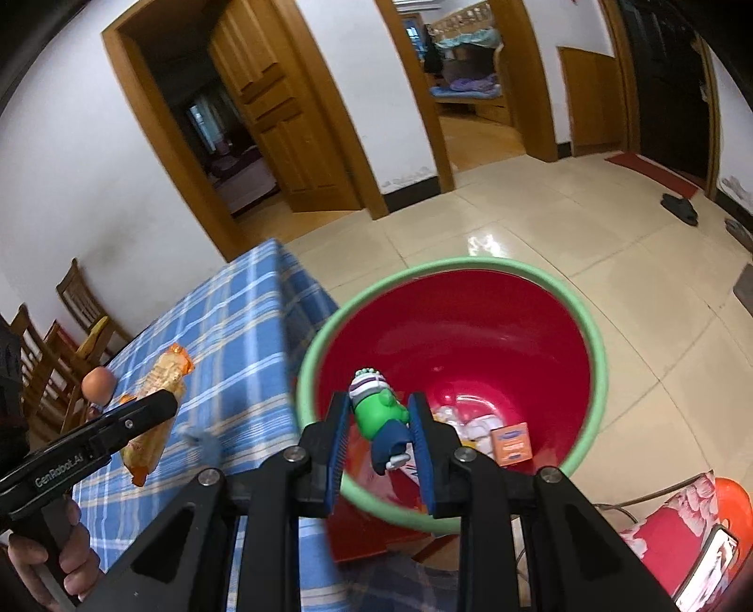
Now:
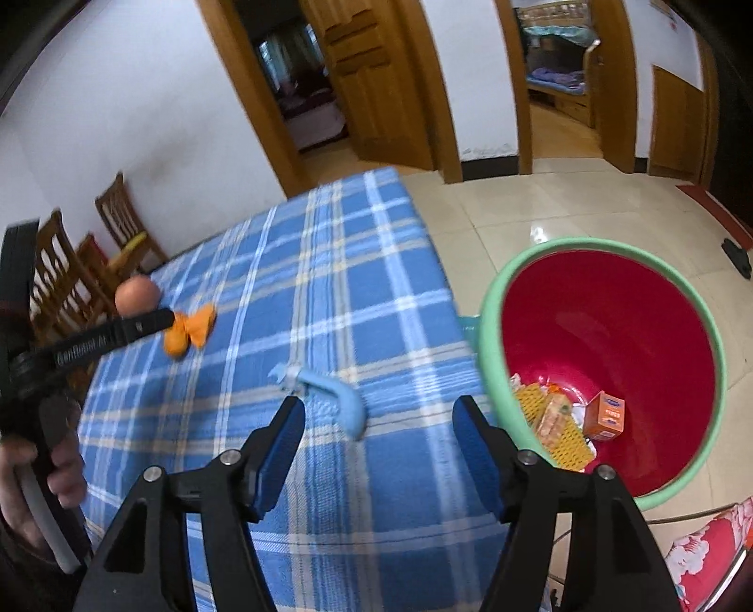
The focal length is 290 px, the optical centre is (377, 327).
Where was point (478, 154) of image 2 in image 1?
[398, 184]
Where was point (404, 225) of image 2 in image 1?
[265, 299]
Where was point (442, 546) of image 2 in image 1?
hidden
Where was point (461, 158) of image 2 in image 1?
[383, 192]
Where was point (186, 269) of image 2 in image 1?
[132, 356]
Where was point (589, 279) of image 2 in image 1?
[441, 301]
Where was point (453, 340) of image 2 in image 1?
[277, 393]
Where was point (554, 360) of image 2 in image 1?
[454, 378]
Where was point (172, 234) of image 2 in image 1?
[131, 313]
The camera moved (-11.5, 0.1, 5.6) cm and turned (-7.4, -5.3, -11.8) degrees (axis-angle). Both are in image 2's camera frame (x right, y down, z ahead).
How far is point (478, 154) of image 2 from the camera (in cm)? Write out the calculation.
In image 1: (398, 184)
Lens distortion: too large to triangulate
Depth by eye ≈ 129.8 cm
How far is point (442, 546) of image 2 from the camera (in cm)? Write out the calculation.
In image 1: hidden, so can't triangulate
Depth by eye ≈ 10.7 cm
